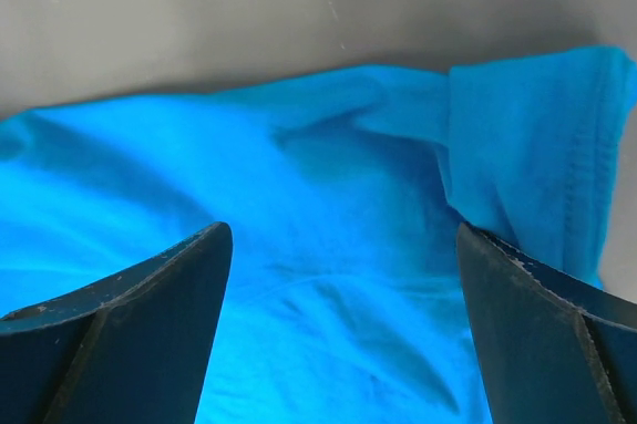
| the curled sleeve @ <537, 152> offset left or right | 2.4 inches right |
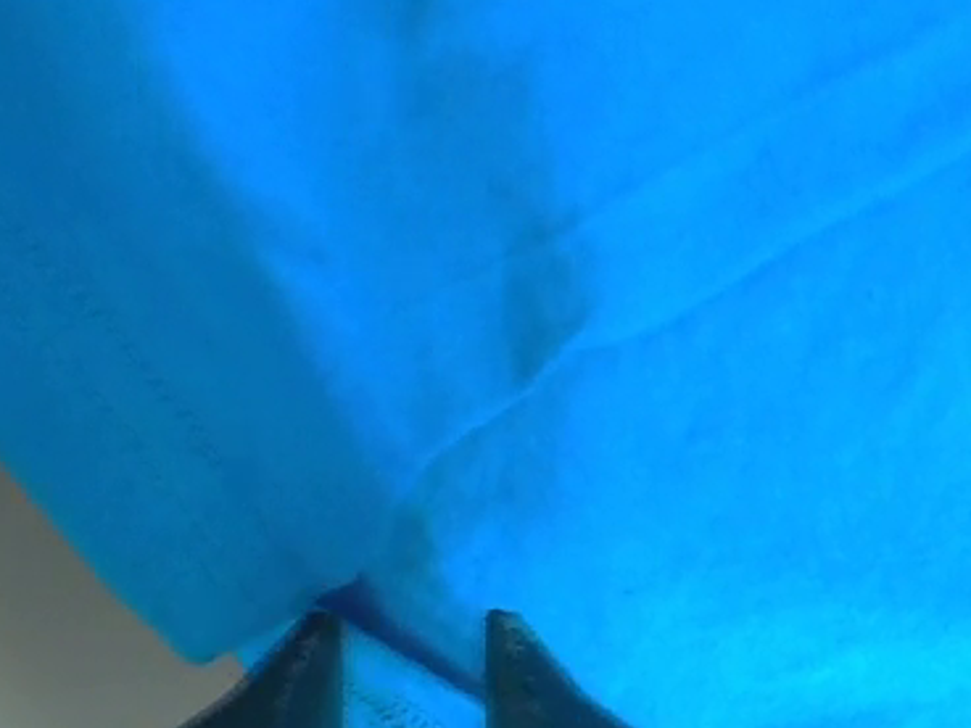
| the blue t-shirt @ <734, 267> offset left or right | 1.7 inches right |
